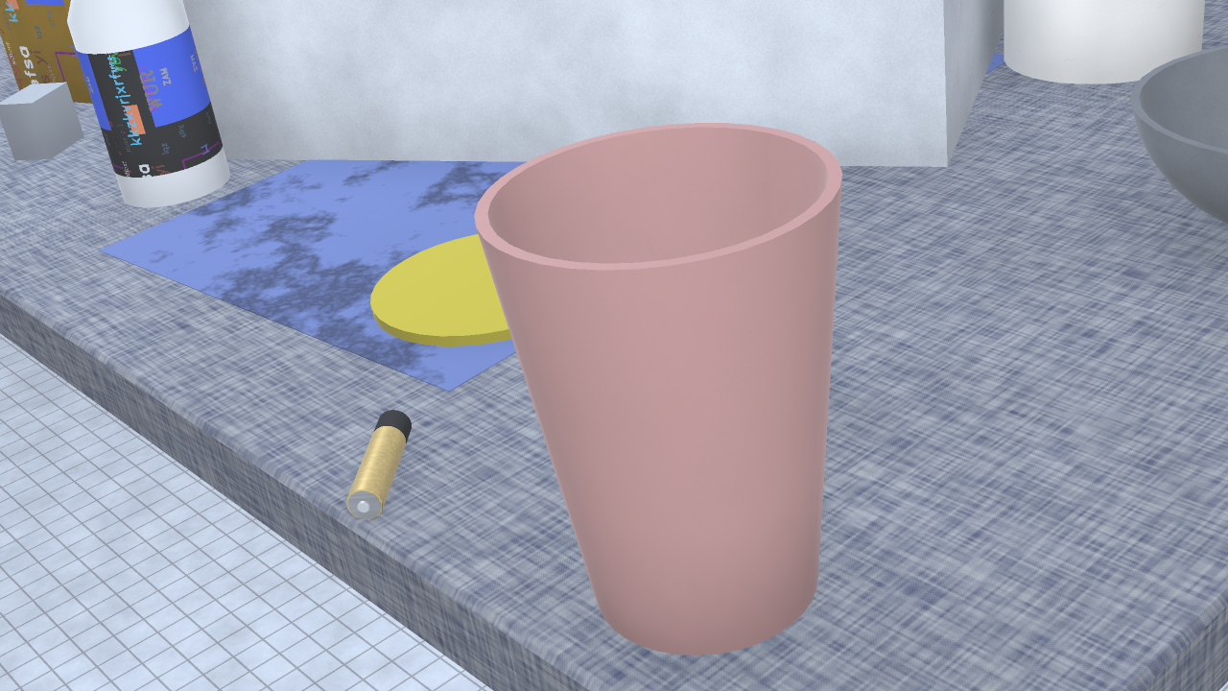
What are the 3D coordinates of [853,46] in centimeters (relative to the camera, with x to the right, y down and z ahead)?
(9.5, -11.8, 56.8)

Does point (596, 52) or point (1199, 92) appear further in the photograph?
point (596, 52)

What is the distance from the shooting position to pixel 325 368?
1.626 feet

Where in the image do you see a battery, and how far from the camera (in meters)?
[379, 465], 0.415 meters

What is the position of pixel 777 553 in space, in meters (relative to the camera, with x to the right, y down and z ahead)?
(0.037, 0.048, 0.329)

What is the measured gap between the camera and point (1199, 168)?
0.461 m

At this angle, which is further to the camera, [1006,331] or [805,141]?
[1006,331]

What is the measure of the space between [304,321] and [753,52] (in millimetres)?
210

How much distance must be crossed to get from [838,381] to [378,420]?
0.142m

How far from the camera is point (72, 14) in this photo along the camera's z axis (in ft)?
2.060

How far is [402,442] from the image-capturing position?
432 mm

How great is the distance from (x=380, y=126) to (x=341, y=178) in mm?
30

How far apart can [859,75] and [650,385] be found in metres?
0.315

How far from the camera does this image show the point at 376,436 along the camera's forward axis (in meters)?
0.430

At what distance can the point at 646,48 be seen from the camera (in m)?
0.599

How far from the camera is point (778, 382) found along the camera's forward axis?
303 millimetres

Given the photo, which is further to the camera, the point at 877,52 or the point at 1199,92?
the point at 877,52

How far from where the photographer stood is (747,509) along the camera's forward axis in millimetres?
317
